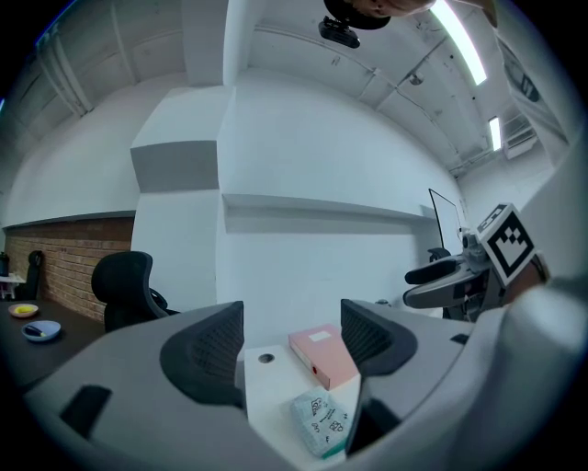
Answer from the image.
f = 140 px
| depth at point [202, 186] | 51.9 cm |
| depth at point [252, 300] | 65.9 cm |
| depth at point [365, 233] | 98.0 cm |
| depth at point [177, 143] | 38.0 cm |
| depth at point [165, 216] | 45.7 cm |
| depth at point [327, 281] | 80.5 cm |
